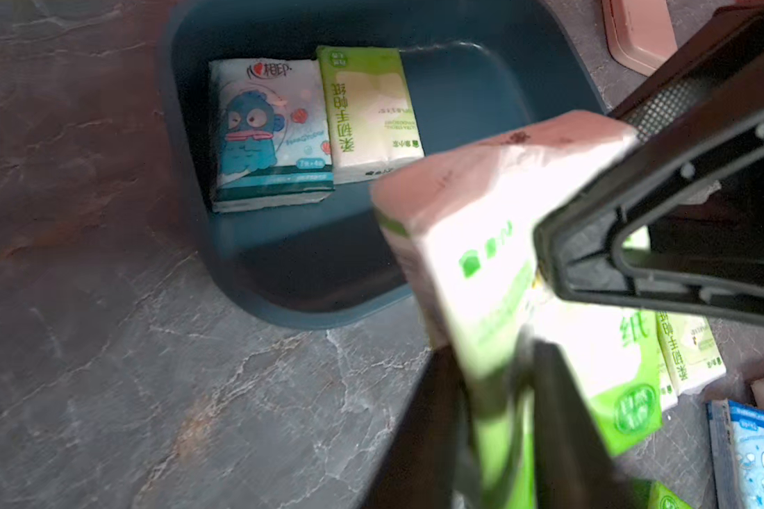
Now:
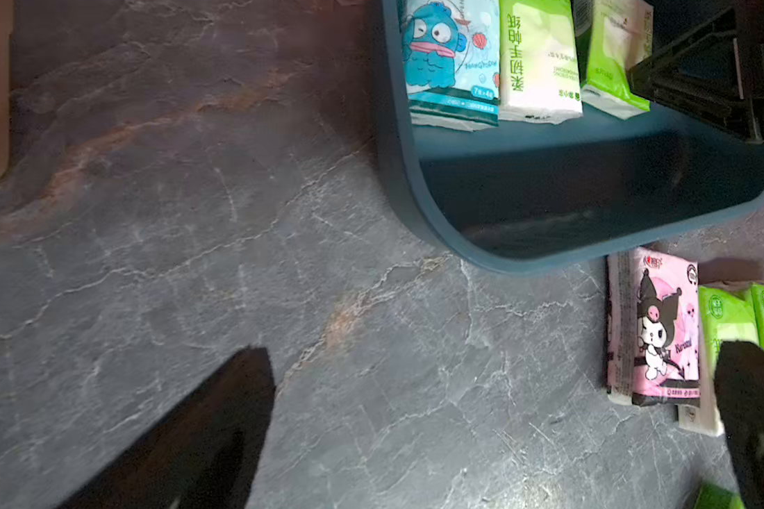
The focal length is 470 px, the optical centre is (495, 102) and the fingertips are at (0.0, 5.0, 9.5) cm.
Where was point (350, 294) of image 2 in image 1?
[202, 397]
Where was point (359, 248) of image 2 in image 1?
[208, 347]
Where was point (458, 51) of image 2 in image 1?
[276, 130]
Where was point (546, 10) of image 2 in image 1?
[374, 72]
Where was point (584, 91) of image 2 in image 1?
[421, 136]
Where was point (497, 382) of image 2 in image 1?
[383, 442]
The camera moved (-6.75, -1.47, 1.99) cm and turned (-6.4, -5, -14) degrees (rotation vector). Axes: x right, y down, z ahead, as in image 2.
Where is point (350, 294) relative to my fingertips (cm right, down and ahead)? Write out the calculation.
Match in image 1: (202, 397)
Lens distortion: small
Without the rotation = (202, 397) rotated by (6.4, 5, 14) degrees = (220, 251)
Disparity in x = 220 - 350 = -130 px
Pixels from centre = 220 - 495 = -275 px
Depth = (focal length * move right - pixels from centre * move ahead) / disparity = (470 * (-6.75) - (-275) * 1.99) / (-130) = (-3172.5 - (-547.25)) / (-130) = -2625.25 / (-130) = 20.2 cm
Right of the camera ~ -6.3 cm
Down from the camera ~ 7.7 cm
Offset = (right, down, depth) - fingertips = (-6.3, 7.7, 20.2) - (0.0, 5.0, 9.5) = (-6.3, 2.7, 10.7) cm
Would closing now pinch that exact spot? no
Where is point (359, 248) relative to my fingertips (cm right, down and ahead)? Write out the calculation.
Match in image 1: (208, 347)
Lens distortion: small
Without the rotation = (208, 347) rotated by (6.4, 5, 14) degrees = (232, 210)
Disparity in x = 232 - 359 = -127 px
Pixels from centre = 232 - 495 = -263 px
Depth = (focal length * move right - pixels from centre * move ahead) / disparity = (470 * (-6.75) - (-263) * 1.99) / (-127) = (-3172.5 - (-523.37)) / (-127) = -2649.13 / (-127) = 20.9 cm
Right of the camera ~ -6.1 cm
Down from the camera ~ 6.1 cm
Offset = (right, down, depth) - fingertips = (-6.1, 6.1, 20.9) - (0.0, 5.0, 9.5) = (-6.1, 1.1, 11.4) cm
Would closing now pinch that exact spot? no
